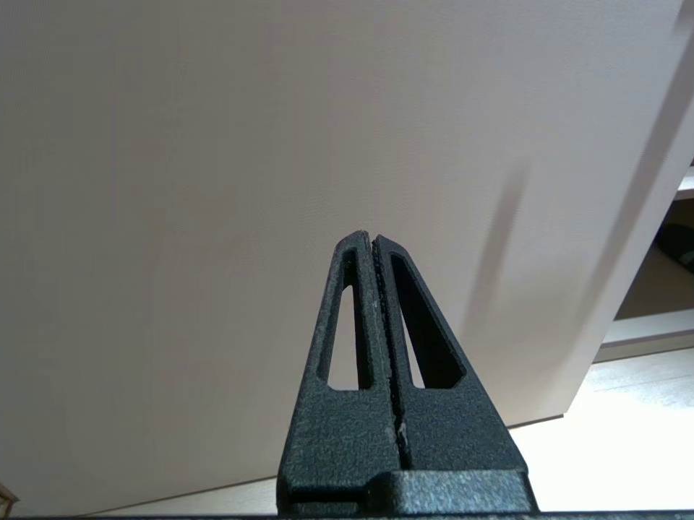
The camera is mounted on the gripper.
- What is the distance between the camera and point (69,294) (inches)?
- Estimated at 19.2 inches.
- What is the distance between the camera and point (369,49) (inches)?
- Estimated at 15.4 inches.
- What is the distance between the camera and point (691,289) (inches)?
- Estimated at 41.2 inches.
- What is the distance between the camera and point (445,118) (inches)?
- Estimated at 17.6 inches.
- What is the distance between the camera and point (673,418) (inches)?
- Estimated at 34.8 inches.
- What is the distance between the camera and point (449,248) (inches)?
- Estimated at 21.8 inches.
